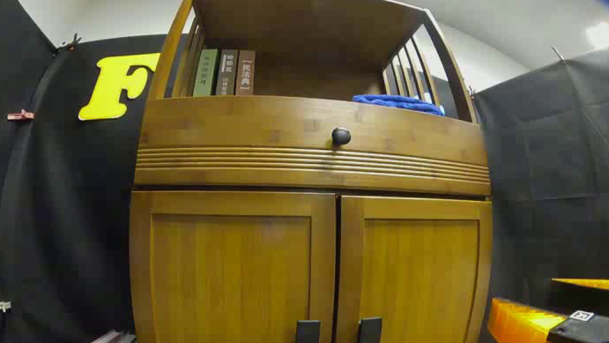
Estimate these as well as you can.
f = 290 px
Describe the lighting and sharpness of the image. The scene is fairly evenly lit with a bright spot at the upper right, and the picture looks slightly soft.
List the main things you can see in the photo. A wooden cabinet with a drawer and doors, some books, a blue cloth-like item, a yellow letter F, dark curtain-like panels and part of an orange gripper are visible.
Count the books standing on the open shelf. There are three books standing on the shelf.
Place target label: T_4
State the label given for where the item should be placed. T_4
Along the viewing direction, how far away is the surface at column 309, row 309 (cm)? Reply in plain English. It's about 34.0 cm away.
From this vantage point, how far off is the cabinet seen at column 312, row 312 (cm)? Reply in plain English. Estimated at 34.0 cm.
